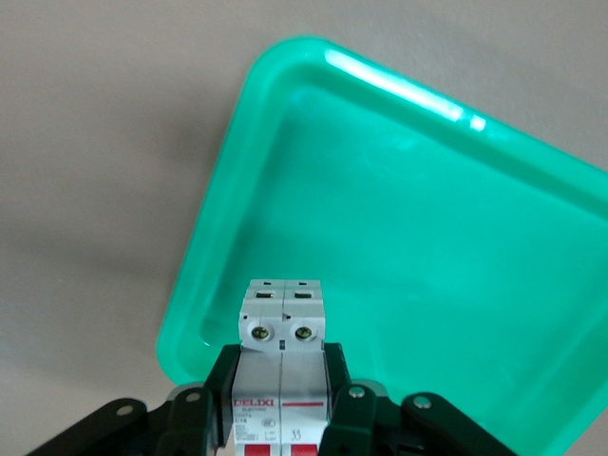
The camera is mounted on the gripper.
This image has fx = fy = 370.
Any circuit breaker in view? (yes/no)
Yes.
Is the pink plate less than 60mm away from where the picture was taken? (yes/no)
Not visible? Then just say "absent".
absent
